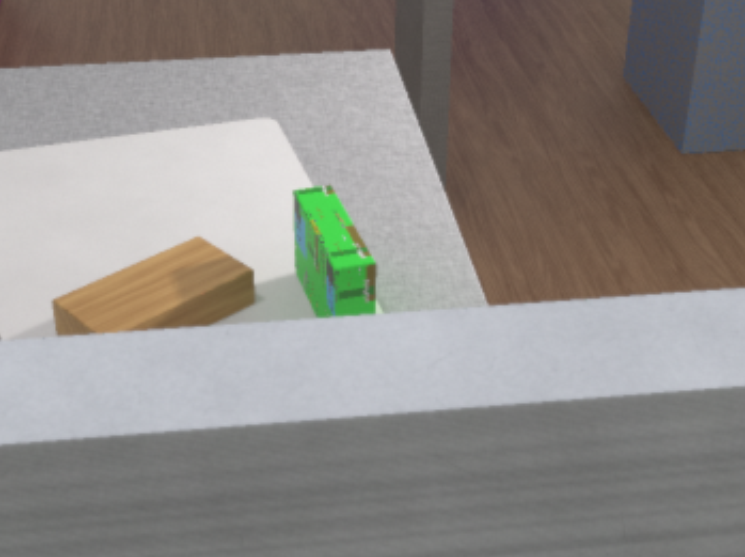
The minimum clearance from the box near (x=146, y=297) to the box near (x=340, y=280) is 0.033 m.
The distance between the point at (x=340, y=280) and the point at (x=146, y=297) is 0.121 m.
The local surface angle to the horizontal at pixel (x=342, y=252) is 1°.
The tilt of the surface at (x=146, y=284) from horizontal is 0°.
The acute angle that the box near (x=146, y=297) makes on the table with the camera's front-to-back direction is 46°.
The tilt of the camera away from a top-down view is 57°.
